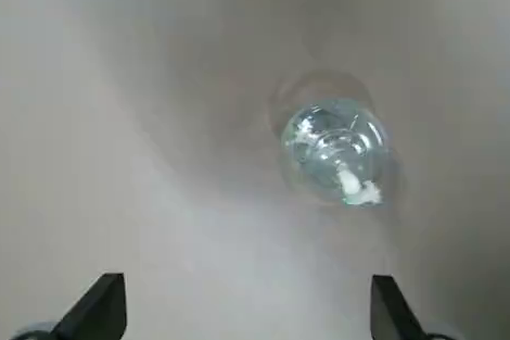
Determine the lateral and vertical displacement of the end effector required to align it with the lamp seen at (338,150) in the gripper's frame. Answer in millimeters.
Go 57 millimeters to the right and 23 millimeters up.
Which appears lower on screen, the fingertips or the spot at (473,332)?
In the 2D image, the spot at (473,332) appears lower than the fingertips.
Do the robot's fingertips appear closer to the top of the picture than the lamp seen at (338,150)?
No.
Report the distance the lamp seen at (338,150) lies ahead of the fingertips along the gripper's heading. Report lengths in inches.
7.5 inches or so.
